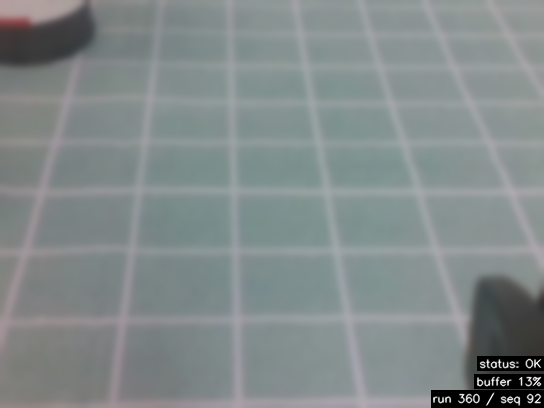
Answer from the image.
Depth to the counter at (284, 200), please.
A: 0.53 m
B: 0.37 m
B: 0.37 m
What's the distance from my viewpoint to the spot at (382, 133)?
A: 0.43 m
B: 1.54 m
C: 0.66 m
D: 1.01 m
A: 0.43 m
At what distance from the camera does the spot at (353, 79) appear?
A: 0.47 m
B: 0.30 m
A: 0.47 m
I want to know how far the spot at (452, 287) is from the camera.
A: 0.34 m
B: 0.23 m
A: 0.34 m
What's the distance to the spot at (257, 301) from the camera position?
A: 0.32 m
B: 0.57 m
A: 0.32 m
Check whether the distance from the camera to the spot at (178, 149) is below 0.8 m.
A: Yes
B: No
A: Yes
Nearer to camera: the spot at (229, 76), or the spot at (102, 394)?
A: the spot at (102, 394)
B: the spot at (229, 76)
A: the spot at (102, 394)
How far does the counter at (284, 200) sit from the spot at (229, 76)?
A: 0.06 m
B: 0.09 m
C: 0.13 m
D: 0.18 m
C: 0.13 m
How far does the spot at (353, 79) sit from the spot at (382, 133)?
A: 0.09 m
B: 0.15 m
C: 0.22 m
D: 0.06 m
D: 0.06 m
